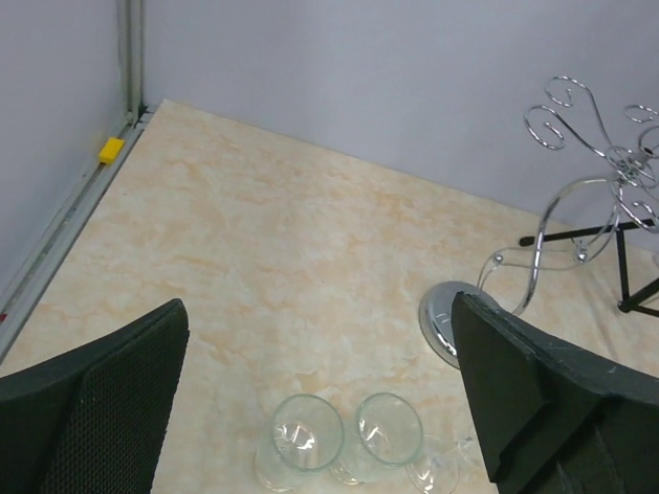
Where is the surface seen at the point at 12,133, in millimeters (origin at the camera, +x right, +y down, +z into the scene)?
(-343, -123, 481)

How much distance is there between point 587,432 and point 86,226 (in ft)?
2.062

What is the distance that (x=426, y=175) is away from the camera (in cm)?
88.0

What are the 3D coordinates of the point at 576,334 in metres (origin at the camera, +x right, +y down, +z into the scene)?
(0.406, 0.144, 0.742)

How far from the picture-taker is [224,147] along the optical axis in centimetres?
76.6

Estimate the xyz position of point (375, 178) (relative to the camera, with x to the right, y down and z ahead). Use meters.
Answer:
(0.085, -0.127, 0.839)

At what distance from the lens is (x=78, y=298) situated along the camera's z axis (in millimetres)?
524

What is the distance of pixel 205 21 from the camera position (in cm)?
68.9

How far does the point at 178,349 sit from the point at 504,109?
0.761 m

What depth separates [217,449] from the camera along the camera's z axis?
470 mm

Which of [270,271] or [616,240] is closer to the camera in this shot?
[270,271]

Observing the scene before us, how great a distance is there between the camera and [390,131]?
2.665ft

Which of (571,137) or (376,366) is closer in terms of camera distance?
(376,366)

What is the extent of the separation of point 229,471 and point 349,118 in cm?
58.6

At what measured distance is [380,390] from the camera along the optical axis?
568 mm

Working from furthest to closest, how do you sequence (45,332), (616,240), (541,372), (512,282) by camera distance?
(616,240), (512,282), (45,332), (541,372)

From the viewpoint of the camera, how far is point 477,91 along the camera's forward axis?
743 mm

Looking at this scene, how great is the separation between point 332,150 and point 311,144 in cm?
4.1

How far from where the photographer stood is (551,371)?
88 millimetres

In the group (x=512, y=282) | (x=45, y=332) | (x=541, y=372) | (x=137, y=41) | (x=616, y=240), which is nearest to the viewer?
(x=541, y=372)

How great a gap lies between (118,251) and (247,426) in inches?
10.92

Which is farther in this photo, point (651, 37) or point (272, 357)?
point (651, 37)

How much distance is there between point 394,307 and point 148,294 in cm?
33.6
